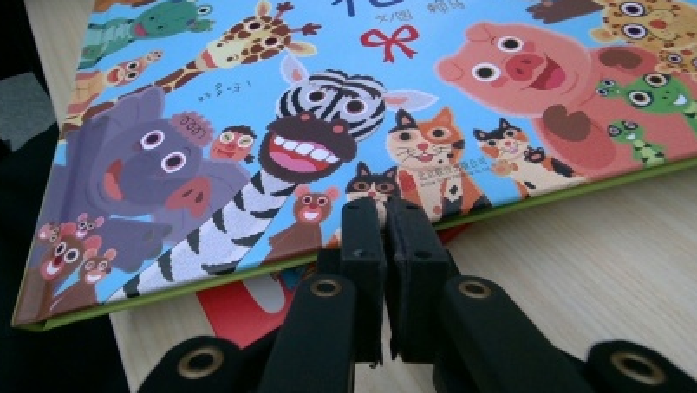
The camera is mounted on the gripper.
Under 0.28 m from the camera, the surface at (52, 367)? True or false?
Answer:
True
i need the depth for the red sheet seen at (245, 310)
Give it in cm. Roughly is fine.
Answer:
13 cm or so.
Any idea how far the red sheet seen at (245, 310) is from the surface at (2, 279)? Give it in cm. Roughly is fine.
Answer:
That's roughly 19 cm.
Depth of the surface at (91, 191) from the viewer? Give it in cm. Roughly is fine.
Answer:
The camera is 13 cm from the surface at (91, 191).
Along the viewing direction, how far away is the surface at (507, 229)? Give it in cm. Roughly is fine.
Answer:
It's 14 cm away.
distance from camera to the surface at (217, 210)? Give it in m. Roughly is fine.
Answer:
I'd say 0.11 m.
